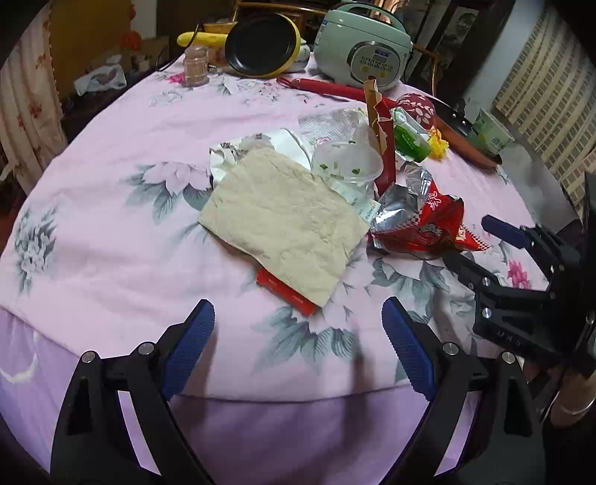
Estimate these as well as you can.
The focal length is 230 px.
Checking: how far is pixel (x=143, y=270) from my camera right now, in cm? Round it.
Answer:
Estimated at 14 cm.
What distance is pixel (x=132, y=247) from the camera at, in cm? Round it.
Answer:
Approximately 14 cm.
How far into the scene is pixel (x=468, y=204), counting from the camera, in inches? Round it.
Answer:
11 in, roughly.
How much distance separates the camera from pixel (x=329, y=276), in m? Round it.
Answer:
It's about 0.14 m away.
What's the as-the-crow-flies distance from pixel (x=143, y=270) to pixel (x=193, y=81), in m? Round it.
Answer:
Close to 0.37 m.
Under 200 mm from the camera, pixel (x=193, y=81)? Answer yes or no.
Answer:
no
